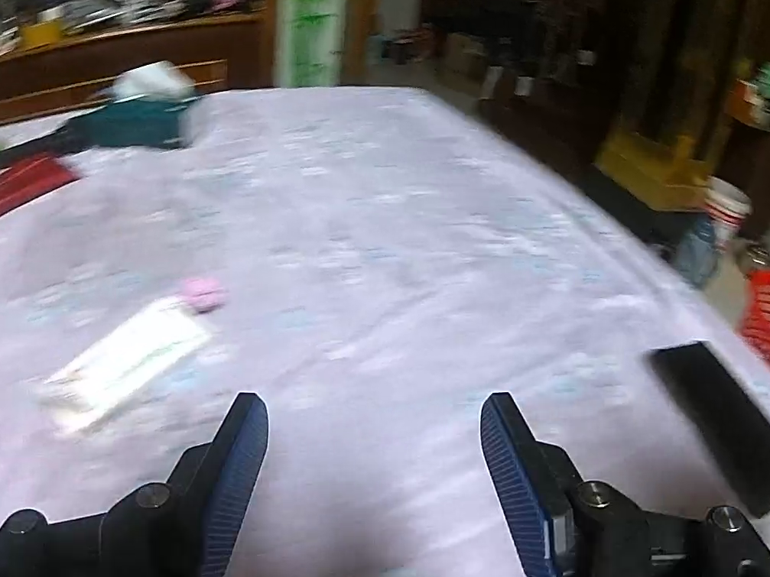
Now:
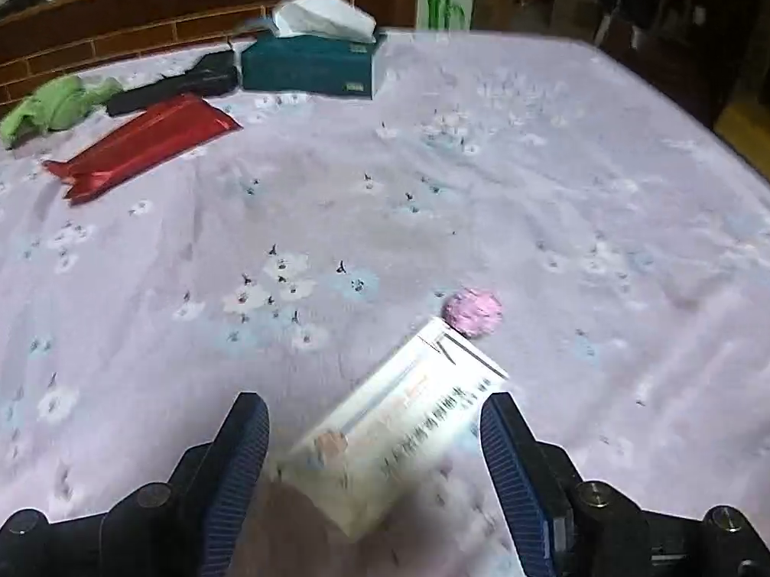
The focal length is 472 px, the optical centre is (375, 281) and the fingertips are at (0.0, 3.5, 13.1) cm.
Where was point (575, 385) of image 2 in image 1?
[274, 347]
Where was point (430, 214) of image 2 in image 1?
[197, 232]
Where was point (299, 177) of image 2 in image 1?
[112, 212]
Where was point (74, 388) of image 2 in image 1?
out of view
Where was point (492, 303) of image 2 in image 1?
[211, 289]
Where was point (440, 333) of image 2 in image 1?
[159, 309]
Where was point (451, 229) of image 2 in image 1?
[209, 242]
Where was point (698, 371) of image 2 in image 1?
[411, 338]
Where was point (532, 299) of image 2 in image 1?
[257, 287]
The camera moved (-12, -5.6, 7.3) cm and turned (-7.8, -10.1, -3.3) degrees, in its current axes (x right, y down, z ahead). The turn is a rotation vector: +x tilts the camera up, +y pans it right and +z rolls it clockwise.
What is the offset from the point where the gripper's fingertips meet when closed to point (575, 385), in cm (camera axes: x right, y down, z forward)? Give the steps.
In image 1: (274, 347)
Lens distortion: too large to triangulate
Estimated depth ≈ 23.3 cm
Right of the camera ≈ 10.7 cm
Down from the camera ≈ 5.6 cm
From the fingertips = (right, down, depth) − fingertips = (10.7, 5.6, 23.3) − (0.0, 3.5, 13.1) = (10.7, 2.1, 10.2) cm
If I closed now, would that point be between the fingertips? no
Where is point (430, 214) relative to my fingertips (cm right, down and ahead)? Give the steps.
In image 1: (197, 232)
Lens distortion: too large to triangulate
Estimated depth ≈ 32.9 cm
Right of the camera = (x − centre x) × depth ÷ focal length = (430 − 375) × 32.9 ÷ 472 = 3.8 cm
Down from the camera = (y − centre y) × depth ÷ focal length = (214 − 281) × 32.9 ÷ 472 = -4.7 cm
From the fingertips = (right, down, depth) − fingertips = (3.8, -4.7, 32.9) − (0.0, 3.5, 13.1) = (3.8, -8.2, 19.8) cm
If I closed now, would that point be between the fingertips? no
